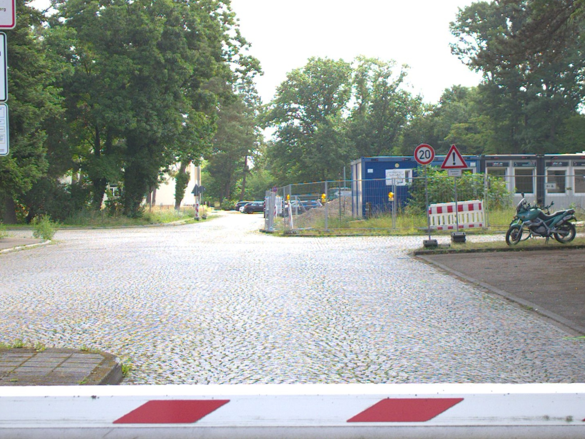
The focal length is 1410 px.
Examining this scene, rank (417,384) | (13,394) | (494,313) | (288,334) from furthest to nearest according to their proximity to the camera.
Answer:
(494,313) > (288,334) > (417,384) > (13,394)

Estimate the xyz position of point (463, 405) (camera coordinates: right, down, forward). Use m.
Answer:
(1.33, 1.43, 10.94)

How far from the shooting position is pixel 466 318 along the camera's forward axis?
19.1 metres

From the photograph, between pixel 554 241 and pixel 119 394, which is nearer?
pixel 119 394

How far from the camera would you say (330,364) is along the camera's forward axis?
44.1 ft

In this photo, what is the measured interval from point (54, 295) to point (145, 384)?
1010 cm

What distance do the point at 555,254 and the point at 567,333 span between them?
19255mm

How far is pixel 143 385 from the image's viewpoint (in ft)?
37.6

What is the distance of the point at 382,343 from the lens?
612 inches

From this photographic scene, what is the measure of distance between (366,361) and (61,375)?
3.84 metres

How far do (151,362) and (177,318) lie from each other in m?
4.87

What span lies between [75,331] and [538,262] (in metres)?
18.8

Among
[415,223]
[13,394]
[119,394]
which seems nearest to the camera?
[13,394]

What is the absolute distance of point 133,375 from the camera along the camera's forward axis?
38.2 ft

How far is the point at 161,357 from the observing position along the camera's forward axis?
13.4m

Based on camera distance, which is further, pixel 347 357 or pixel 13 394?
pixel 347 357

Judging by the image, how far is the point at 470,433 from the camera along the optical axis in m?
2.93

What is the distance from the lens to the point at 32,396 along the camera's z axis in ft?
31.6

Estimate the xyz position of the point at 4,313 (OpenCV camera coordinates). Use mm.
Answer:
(-3760, 1222, 18340)

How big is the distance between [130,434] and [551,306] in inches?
739

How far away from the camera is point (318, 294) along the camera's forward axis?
22379mm

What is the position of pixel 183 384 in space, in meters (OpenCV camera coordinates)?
(-0.90, 1.35, 11.64)

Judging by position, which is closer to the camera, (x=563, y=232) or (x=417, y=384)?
(x=417, y=384)
